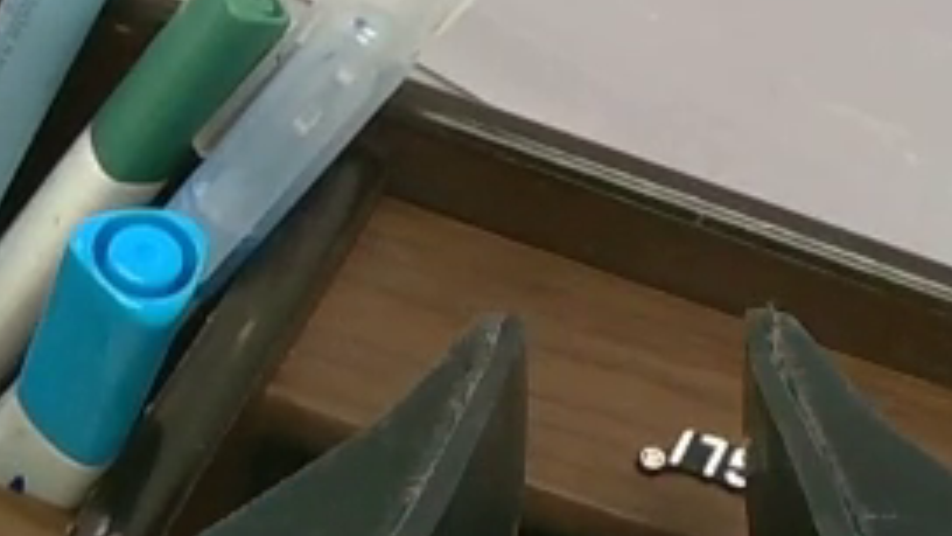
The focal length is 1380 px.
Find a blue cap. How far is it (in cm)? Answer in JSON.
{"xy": [134, 260], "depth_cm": 12.7}
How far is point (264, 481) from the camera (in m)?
0.17
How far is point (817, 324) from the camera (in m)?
0.20
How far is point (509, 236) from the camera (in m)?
0.20
